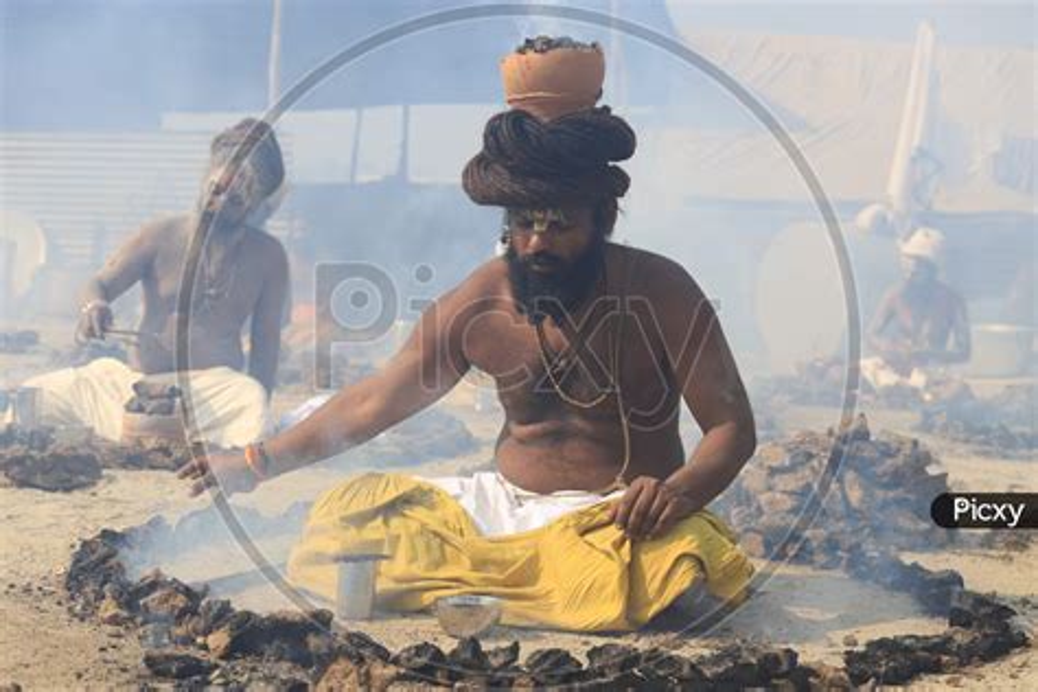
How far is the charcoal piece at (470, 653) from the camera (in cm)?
490.2
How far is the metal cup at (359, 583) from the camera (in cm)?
574.2
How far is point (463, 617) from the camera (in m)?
5.50
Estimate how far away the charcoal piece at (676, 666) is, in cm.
485.2
